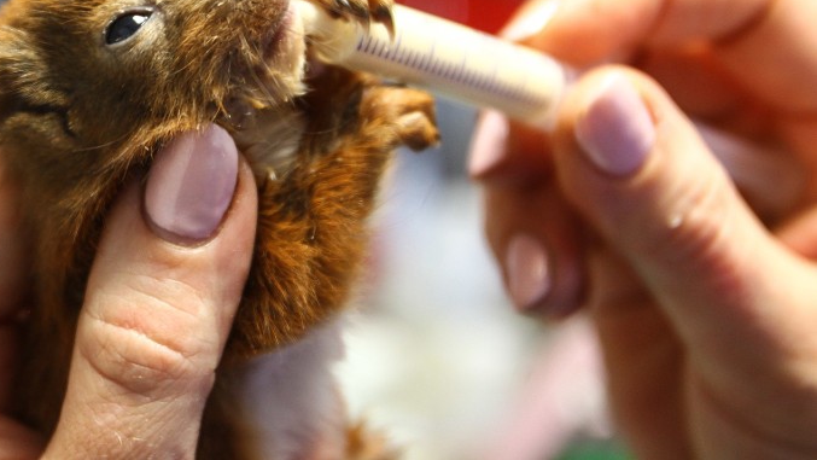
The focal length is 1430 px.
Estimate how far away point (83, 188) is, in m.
0.169
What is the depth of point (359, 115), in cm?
17.8
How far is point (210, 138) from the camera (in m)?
0.164
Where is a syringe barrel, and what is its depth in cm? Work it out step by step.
Location: (455, 63)
Edges: (330, 29), (561, 92)
Size in the image = sqrt((561 - 330)^2 + (92 - 29)^2) = 239 px
True size ≈ 3.0 cm
Distance = focal length * true size / size in the image = 1430 * 3.0 / 239 = 17.9 cm
